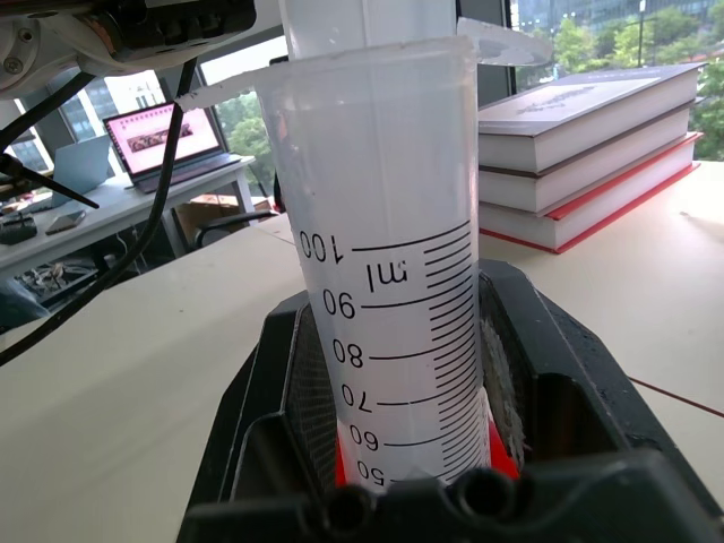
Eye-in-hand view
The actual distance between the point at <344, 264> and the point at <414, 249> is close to 1.2 cm.
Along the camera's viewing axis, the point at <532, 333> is 6.7 cm out.
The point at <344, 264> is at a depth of 7.3 cm.
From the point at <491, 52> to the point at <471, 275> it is 3.7 cm.
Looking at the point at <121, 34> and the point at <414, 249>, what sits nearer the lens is the point at <414, 249>.
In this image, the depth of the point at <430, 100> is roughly 6.5 cm.
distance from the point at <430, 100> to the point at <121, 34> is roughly 8.5 cm
